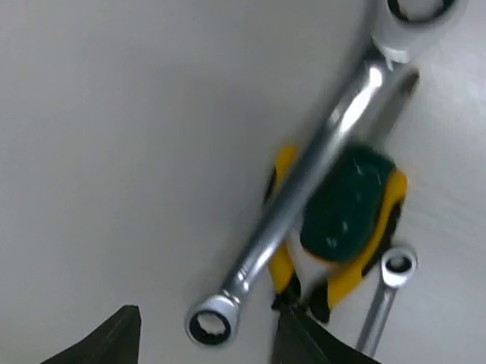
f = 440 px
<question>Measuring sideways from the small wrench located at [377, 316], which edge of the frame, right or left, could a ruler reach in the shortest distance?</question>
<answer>Right</answer>
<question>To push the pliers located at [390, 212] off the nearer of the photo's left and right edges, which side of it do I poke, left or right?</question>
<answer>Left</answer>
